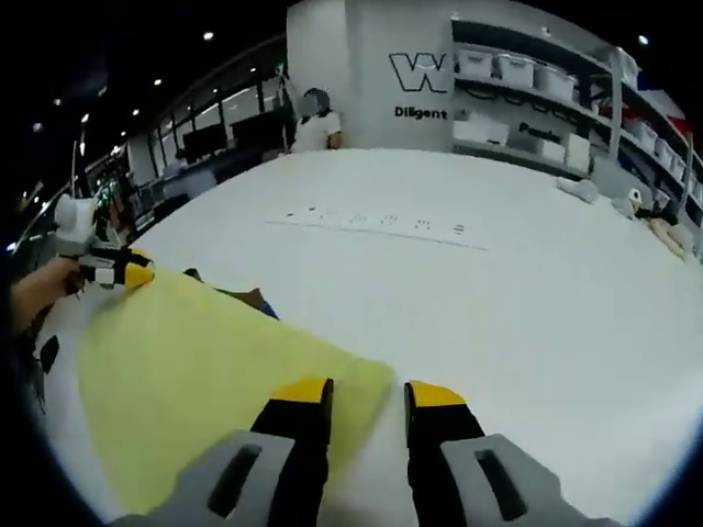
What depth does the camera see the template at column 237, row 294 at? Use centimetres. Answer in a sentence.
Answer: The camera sees the template at column 237, row 294 at a depth of 18.4 cm.
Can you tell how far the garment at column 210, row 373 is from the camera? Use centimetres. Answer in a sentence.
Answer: From the lens, the garment at column 210, row 373 is about 12.2 cm away.
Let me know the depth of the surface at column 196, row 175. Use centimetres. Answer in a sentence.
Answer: Relative to the camera, the surface at column 196, row 175 sits at a depth of 157.0 cm.
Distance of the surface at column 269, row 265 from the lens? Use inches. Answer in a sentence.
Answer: From the viewpoint of this photo, the surface at column 269, row 265 is 8.9 in away.
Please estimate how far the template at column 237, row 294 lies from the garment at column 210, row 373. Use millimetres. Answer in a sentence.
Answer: The template at column 237, row 294 and the garment at column 210, row 373 are 80 mm apart.
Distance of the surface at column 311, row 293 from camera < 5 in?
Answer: No
